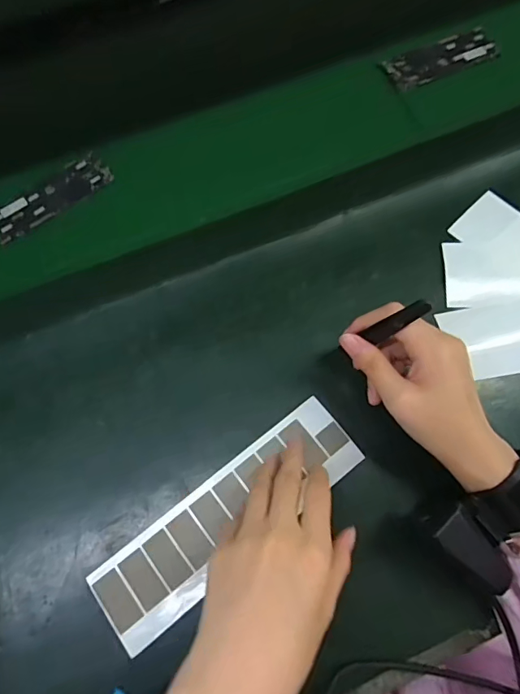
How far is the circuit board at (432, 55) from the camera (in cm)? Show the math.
Edge pixels: (388, 78), (492, 40)
Physical span ≈ 11.8 cm
Span in the image = √((492 − 388)² + (78 − 40)²) = 111 px
Focal length ≈ 460 px
Depth = focal length × physical span ÷ span in the image = 460 × 11.8 ÷ 111 = 48.9 cm
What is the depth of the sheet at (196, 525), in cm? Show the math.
Edge pixels: (108, 622), (345, 431)
Physical span ≈ 23.1 cm
Span in the image = √((345 − 108)² + (622 − 431)²) = 304 px
Depth = focal length × physical span ÷ span in the image = 460 × 23.1 ÷ 304 = 35.0 cm
